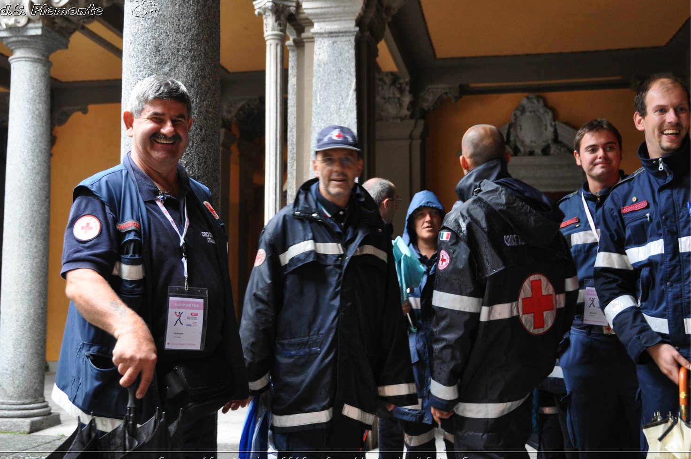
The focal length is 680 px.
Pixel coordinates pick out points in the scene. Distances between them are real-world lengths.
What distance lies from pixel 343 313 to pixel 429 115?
9.50 m

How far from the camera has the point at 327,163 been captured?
10.1 ft

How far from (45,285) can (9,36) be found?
277cm

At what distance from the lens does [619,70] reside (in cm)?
1110

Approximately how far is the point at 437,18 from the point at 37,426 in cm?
712

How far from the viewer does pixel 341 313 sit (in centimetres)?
290

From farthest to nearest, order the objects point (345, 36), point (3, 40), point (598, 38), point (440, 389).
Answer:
point (598, 38), point (3, 40), point (345, 36), point (440, 389)

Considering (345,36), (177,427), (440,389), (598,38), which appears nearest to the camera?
(177,427)

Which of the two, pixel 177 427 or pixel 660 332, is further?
pixel 660 332

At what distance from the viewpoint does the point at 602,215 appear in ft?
9.78

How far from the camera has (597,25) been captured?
9.77 metres

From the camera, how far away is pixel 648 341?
2.61 m

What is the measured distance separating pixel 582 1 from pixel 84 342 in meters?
8.47

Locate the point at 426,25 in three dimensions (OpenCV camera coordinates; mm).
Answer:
(1144, -2867, 9609)

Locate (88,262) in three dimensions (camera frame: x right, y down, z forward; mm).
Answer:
(-786, 101, 2076)

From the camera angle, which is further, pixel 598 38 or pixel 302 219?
pixel 598 38

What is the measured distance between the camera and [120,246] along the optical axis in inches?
86.0

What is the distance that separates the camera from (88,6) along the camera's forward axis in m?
7.38

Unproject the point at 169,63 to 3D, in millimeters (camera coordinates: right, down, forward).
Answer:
(-781, -735, 3010)

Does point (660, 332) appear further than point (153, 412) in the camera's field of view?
Yes

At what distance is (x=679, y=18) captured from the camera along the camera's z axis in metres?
9.40

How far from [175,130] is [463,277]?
4.46ft

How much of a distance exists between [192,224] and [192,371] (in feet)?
1.70
